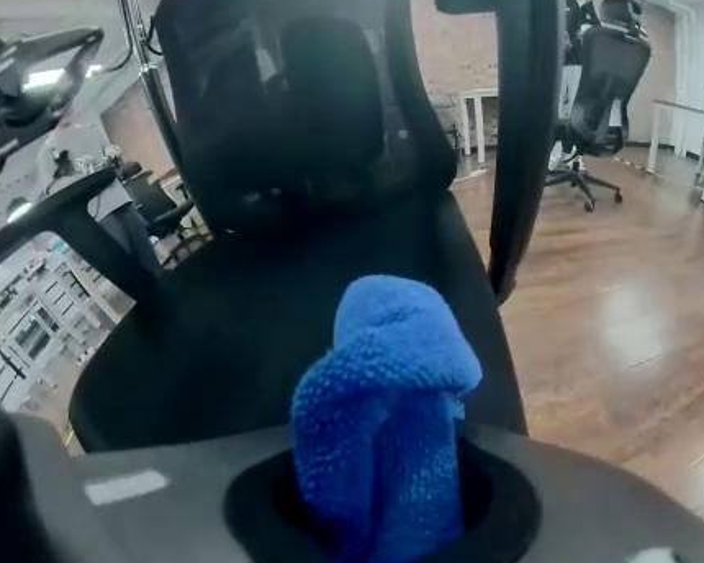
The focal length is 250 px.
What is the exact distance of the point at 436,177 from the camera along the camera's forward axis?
0.362 meters

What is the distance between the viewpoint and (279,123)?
0.333m

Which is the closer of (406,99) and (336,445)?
(336,445)

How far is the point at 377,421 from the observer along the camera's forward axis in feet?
0.210

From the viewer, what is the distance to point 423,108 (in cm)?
30.1

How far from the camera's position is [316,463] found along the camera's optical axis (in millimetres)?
63

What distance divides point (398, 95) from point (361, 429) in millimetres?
386

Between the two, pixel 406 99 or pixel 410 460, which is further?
pixel 406 99

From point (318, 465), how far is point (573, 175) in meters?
2.066

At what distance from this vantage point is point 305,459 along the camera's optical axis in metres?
0.064

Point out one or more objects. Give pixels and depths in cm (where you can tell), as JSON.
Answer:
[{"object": "seat", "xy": [256, 324]}, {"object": "cloth", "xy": [383, 398], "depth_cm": 6.4}, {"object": "wooden floor", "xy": [665, 349]}]

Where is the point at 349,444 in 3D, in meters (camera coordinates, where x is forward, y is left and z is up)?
(0.062, 0.002, -0.045)

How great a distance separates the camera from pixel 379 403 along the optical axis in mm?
64

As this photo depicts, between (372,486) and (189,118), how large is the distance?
0.514 m

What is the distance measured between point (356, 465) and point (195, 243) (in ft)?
8.516

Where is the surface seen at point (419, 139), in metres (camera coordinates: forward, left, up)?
(0.332, -0.095, 0.211)

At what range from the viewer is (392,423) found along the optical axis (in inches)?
2.54
